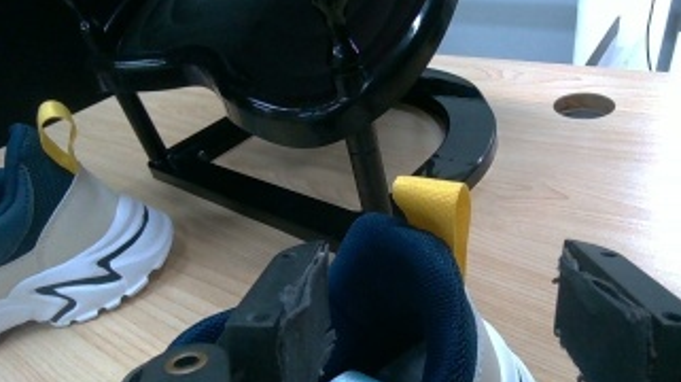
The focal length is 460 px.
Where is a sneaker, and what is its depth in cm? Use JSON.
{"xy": [62, 242], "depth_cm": 25.4}
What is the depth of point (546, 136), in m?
0.361
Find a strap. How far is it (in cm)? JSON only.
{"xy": [54, 113], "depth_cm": 23.9}
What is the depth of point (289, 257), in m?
0.095
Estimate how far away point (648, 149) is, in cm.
32.9
